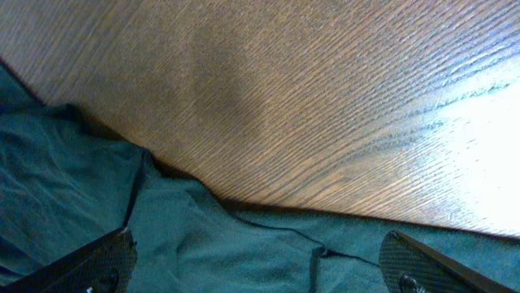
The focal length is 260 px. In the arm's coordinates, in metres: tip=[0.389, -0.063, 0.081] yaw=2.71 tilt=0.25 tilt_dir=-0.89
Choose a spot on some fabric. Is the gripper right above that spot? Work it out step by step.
Fabric: at (214, 249)
Going straight down, the gripper lands at: (288, 156)
Offset right in the image ≈ -0.056 m
Offset up in the image ≈ -0.085 m
Image right, in the arm's axes = (cos(yaw), sin(yaw)) = (cos(2.71), sin(2.71)) = (-0.908, 0.418)
Image up, in the arm's axes = (-sin(yaw), cos(yaw)) = (-0.418, -0.908)
Move = offset right · image right + offset up · image up = -0.056 · (-0.908, 0.418) + (-0.085) · (-0.418, -0.908) = (0.086, 0.054) m
Goal = tip + move = (0.389, -0.063) + (0.086, 0.054) = (0.475, -0.009) m
Distance to move = √(0.086² + 0.054²) = 0.102 m
Lined up (within 0.02 m)? 0.102 ≥ 0.02, so no
